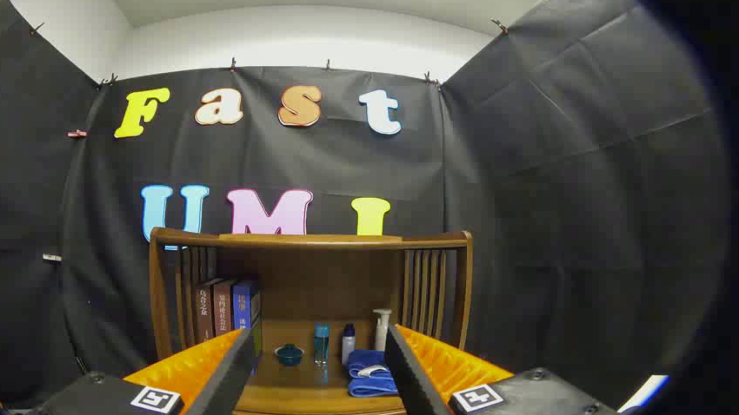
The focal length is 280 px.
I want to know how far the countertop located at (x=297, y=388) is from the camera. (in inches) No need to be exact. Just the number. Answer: 20
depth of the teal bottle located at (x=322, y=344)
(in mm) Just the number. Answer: 642
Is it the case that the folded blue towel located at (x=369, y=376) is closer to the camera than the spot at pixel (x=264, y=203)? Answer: Yep
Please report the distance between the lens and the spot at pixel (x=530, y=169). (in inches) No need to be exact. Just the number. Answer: 36
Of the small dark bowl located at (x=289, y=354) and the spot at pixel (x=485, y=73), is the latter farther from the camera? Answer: Yep
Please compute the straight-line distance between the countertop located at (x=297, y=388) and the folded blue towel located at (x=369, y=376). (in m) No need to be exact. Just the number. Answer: 0.17
